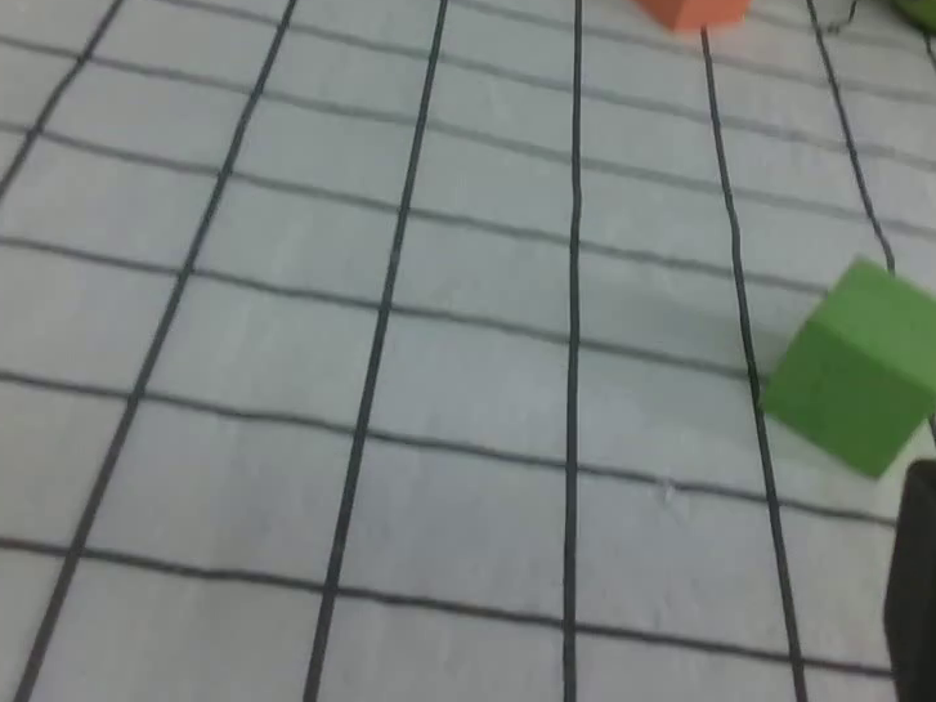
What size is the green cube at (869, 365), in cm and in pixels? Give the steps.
Actual size ≈ 4.5 cm
Edges: (819, 444), (919, 288)
Apparent size = √((919 - 819)² + (444 - 288)²) = 185 px
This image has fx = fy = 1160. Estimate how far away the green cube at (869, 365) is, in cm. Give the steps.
Distance from the camera = focal length · actual size / apparent size = 1160 · 4.5 / 185 = 28.2 cm
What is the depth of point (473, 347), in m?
0.279
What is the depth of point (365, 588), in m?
0.225
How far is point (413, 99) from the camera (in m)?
0.349
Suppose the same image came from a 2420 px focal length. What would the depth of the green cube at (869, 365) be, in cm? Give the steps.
Distance from the camera = focal length · actual size / apparent size = 2420 · 4.5 / 185 = 58.9 cm
